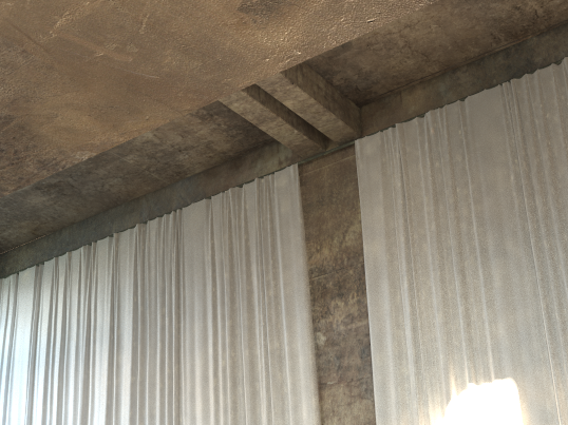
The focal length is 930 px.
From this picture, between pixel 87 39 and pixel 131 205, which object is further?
pixel 131 205

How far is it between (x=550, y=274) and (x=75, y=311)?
901 cm

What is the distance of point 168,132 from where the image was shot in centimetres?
1535

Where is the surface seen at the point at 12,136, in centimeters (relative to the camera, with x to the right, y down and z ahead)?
(-140, -39, 492)

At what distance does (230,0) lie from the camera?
13.2 ft

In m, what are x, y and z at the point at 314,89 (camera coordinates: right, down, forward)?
(0.45, -1.81, 13.77)

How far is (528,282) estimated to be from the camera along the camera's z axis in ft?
38.9

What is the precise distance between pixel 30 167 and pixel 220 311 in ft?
32.5

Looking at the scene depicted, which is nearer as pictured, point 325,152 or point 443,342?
point 443,342

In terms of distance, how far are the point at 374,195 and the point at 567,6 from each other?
12.5 feet

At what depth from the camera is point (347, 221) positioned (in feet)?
46.6

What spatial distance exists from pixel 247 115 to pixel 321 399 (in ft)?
14.2

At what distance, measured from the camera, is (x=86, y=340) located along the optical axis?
54.2 ft

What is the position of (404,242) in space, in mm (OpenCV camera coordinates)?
(1733, 426, 13192)

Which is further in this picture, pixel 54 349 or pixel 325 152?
pixel 54 349

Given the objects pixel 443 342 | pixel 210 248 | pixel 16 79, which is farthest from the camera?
pixel 210 248

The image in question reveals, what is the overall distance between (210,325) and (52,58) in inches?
429

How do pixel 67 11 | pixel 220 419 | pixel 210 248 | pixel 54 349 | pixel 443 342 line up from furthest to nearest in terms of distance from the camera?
pixel 54 349
pixel 210 248
pixel 220 419
pixel 443 342
pixel 67 11

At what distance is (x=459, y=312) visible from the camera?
12273 millimetres

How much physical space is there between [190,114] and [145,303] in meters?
3.43

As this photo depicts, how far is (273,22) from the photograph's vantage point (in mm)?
4151

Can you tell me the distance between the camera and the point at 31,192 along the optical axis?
17003 millimetres

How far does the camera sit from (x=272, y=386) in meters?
13.7
